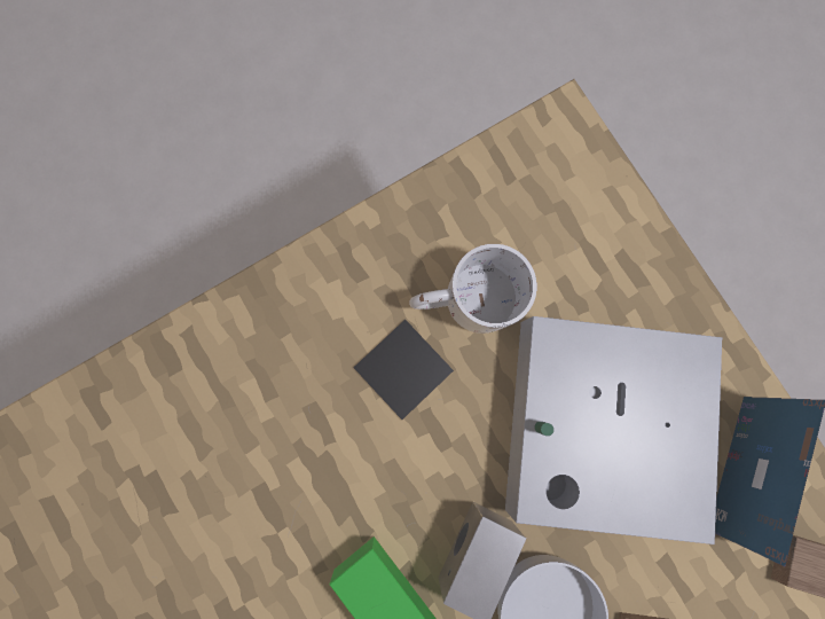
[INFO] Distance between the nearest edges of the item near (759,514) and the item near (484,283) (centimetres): 23.7 cm
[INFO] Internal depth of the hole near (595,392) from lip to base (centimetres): 0.8 cm
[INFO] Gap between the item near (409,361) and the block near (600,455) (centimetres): 6.2 cm
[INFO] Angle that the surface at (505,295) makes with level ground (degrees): 0°
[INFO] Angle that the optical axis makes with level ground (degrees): 82°
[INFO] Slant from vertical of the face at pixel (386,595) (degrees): 90°
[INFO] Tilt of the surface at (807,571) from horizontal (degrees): 0°
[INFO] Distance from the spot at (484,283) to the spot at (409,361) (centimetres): 10.6 cm
